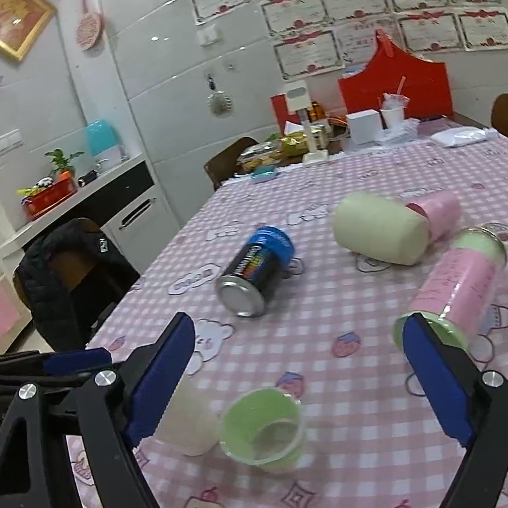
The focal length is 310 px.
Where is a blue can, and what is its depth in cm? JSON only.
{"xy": [269, 237], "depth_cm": 38.8}
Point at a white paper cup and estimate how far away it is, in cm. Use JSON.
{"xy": [393, 117], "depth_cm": 85.3}
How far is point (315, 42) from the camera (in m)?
1.103
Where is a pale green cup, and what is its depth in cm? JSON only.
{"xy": [264, 423], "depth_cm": 22.2}
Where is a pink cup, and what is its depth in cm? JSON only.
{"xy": [440, 206], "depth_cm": 35.5}
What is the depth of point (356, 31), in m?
1.051
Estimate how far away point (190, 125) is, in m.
1.378
